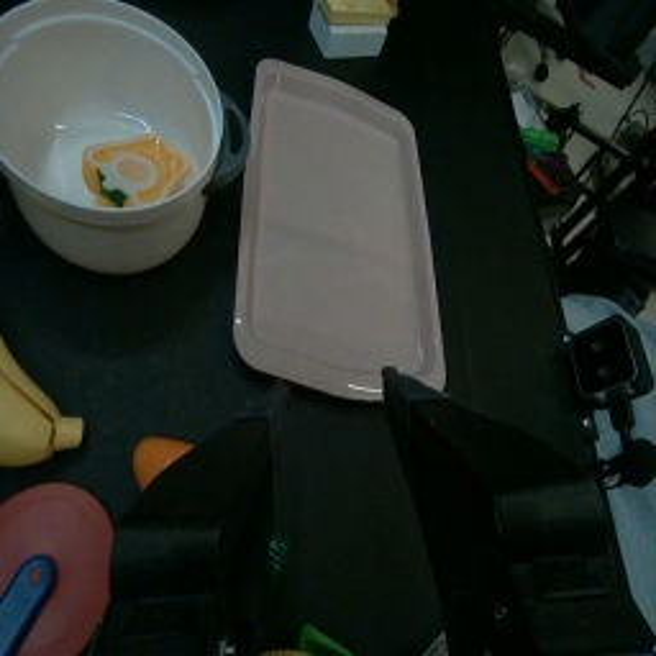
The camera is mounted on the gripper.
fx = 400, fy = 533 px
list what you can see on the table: A white pot with an orange and white item inside, a pale tray, a banana, an orange object, a red item with a blue handle, some partly hidden green bits and a small white and yellow object.
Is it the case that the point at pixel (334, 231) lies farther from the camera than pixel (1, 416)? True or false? True.
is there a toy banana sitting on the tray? No, the tray is empty.
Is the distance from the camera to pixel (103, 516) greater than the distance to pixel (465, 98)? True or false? False.
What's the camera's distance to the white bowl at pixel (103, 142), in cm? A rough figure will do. 25
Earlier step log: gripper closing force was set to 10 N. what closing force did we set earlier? 10 N
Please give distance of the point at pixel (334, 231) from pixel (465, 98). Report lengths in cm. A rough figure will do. 23
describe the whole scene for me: A wrist or gripper camera looks down at a dark tabletop, with two black jaws reaching in from the bottom. An empty pale pinkish tray is in the middle, with a white pot to its left and a yellow banana and a red item with a blue handle at the lower left. Past the right edge of the table there's a cluttered floor and some black equipment.
